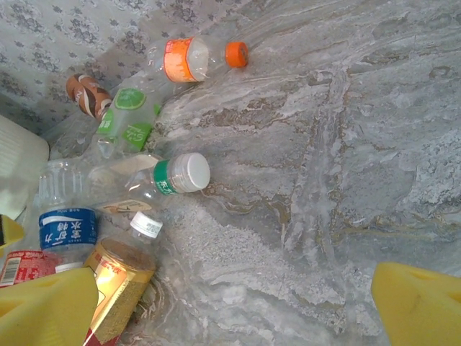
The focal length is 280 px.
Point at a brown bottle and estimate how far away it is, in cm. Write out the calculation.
Position in the image: (83, 89)
Opposite edges: (78, 106), (100, 85)
Apparent span = √((100 - 78)² + (106 - 85)²) = 30 px
True span ≈ 5.2 cm
Distance from the camera = focal length · true span / apparent span = 280 · 5.2 / 30 = 48.5 cm
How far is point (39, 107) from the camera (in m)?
0.639
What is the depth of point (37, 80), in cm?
57.5
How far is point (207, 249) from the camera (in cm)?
28.4
